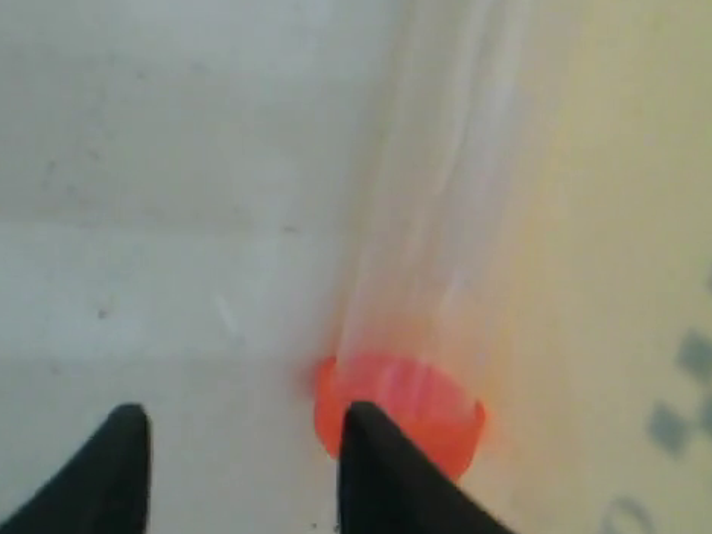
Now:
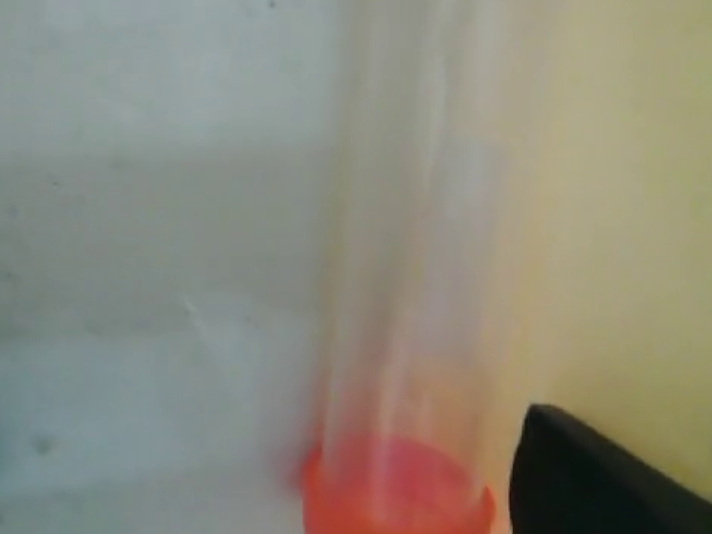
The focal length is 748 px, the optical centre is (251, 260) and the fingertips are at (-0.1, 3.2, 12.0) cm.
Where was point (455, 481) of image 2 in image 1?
[451, 390]
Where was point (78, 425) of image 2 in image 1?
[132, 300]
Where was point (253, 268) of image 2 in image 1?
[295, 184]
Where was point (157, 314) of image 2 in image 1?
[210, 213]
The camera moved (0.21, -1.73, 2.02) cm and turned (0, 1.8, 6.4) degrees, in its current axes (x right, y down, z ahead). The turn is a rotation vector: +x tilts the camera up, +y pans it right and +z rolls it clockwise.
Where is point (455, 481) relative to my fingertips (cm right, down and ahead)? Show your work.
Match in image 1: (451, 390)
Lens distortion: small
With the camera's turn undone = (451, 390) rotated by (0, -1.8, -6.4) degrees = (439, 367)
Parallax in y = 367 - 481 = -114 px
Pixels from centre = 367 - 260 = 107 px
Depth = (focal length * move down - pixels from centre * move ahead) / parallax = (748 * (-1.73) - 107 * 2.02) / (-114) = (-1294.04 - 216.14) / (-114) = -1510.18 / (-114) = 13.2 cm
Right of the camera = (x - centre x) * depth / focal length = (455 - 251) * 13.2 / 748 = 3.6 cm
Down from the camera = (y - centre y) * depth / focal length = (481 - 260) * 13.2 / 748 = 3.9 cm
From the fingertips = (right, down, depth) - fingertips = (3.6, 3.9, 13.2) - (-0.1, 3.2, 12.0) = (3.7, 0.7, 1.2) cm
Between the fingers? maybe
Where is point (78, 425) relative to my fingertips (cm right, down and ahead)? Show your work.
Match in image 1: (132, 300)
Lens distortion: small
With the camera's turn undone = (132, 300) rotated by (0, -1.8, -6.4) degrees = (113, 315)
Parallax in y = 315 - 425 = -110 px
Pixels from centre = 315 - 260 = 55 px
Depth = (focal length * move down - pixels from centre * move ahead) / parallax = (748 * (-1.73) - 55 * 2.02) / (-110) = (-1294.04 - 111.1) / (-110) = -1405.14 / (-110) = 12.8 cm
Right of the camera = (x - centre x) * depth / focal length = (78 - 251) * 12.8 / 748 = -3.0 cm
Down from the camera = (y - centre y) * depth / focal length = (425 - 260) * 12.8 / 748 = 2.8 cm
From the fingertips = (right, down, depth) - fingertips = (-3.0, 2.8, 12.8) - (-0.1, 3.2, 12.0) = (-2.9, -0.4, 0.8) cm
Between the fingers? maybe
